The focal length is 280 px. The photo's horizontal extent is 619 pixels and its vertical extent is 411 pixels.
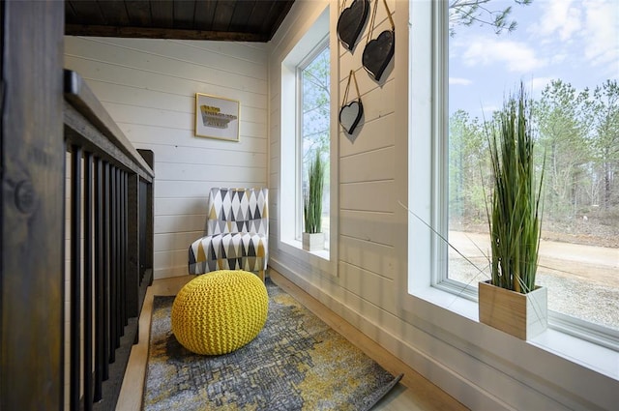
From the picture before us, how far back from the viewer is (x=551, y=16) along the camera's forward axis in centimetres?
102

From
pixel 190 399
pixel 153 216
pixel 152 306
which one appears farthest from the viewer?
pixel 153 216

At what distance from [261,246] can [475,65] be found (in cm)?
170

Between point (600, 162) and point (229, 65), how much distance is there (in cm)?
296

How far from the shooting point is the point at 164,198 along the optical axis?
105 inches

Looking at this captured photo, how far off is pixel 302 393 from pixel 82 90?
113 cm

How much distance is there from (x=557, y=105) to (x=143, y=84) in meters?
2.98

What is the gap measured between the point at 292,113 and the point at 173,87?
1149mm

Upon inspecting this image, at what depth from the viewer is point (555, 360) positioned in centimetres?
79

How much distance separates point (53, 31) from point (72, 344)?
56 cm

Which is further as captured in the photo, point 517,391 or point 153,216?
point 153,216

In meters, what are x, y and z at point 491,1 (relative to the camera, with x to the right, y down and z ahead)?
(0.77, -0.87, 1.21)

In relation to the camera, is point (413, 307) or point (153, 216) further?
point (153, 216)

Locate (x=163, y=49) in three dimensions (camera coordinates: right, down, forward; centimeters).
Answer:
(-137, -147, 268)

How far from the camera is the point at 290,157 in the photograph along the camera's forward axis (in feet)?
9.23

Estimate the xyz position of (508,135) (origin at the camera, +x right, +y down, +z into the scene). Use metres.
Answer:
(0.62, -0.22, 0.89)

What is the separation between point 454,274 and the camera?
1314mm

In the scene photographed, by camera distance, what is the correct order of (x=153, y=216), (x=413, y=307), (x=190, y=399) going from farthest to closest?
(x=153, y=216) → (x=413, y=307) → (x=190, y=399)

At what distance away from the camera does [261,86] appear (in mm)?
3088

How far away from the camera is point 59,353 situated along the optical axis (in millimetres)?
436

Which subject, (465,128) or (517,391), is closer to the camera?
(517,391)

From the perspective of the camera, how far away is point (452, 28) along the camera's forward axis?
1.34 m

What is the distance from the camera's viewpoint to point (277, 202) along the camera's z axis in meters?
2.84
